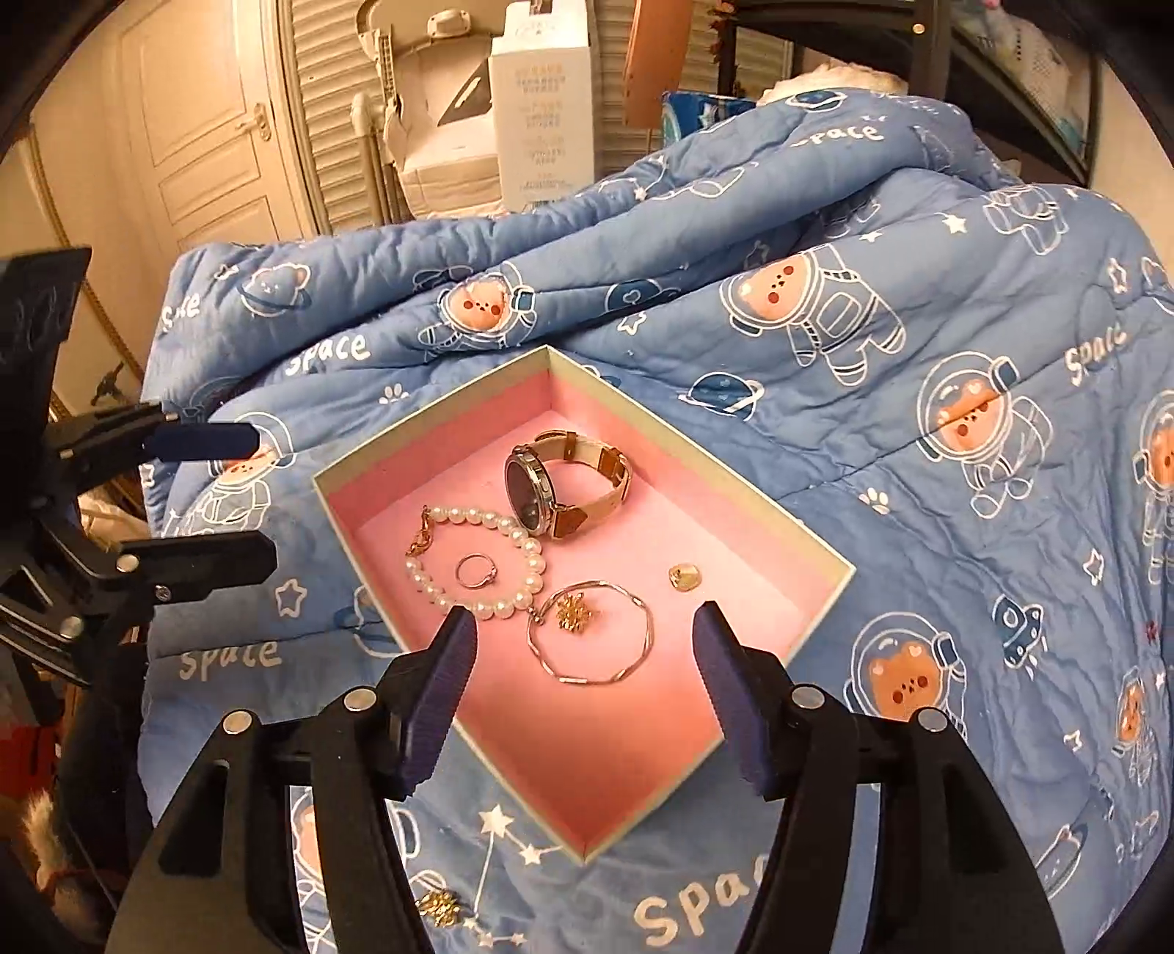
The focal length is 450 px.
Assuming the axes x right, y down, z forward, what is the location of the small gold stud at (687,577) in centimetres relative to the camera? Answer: 4.8, 3.9, 20.8
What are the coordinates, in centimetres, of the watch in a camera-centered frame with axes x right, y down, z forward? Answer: -2.7, -0.6, 20.3
